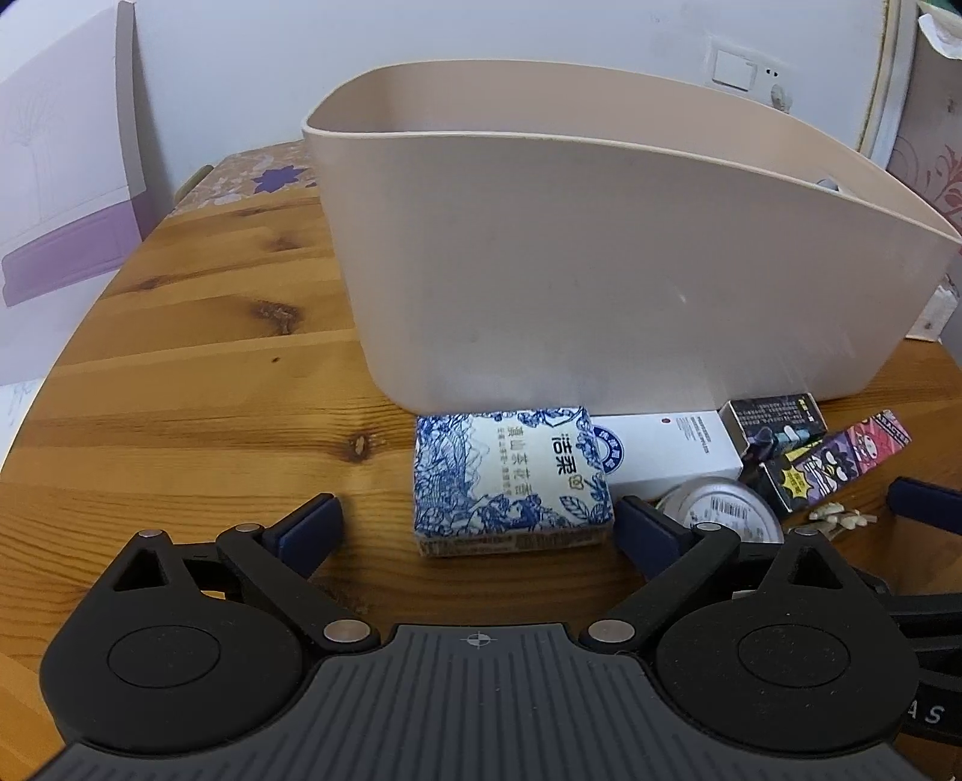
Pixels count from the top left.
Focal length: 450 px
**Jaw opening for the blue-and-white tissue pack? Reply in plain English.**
2.5 inches wide.

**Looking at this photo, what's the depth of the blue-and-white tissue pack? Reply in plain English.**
The camera is 5.6 inches from the blue-and-white tissue pack.

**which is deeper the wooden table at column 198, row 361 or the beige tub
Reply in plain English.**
Looks like the wooden table.

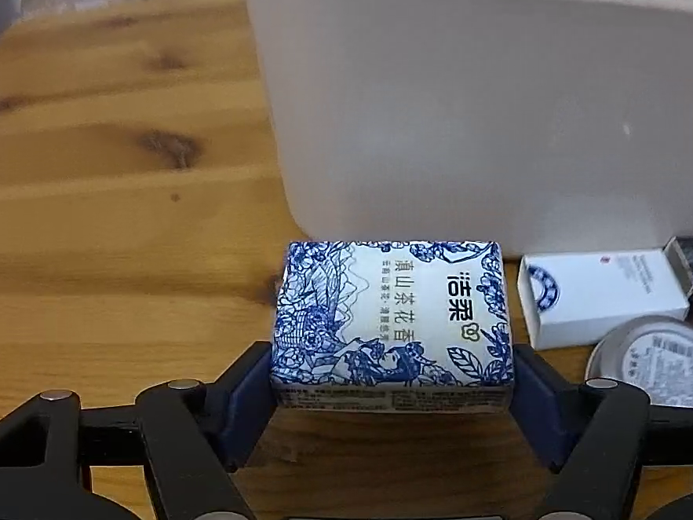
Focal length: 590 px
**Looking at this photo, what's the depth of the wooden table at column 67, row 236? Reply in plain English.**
The camera is 9.3 inches from the wooden table.

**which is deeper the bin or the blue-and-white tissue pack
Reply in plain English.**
Looks like the bin.

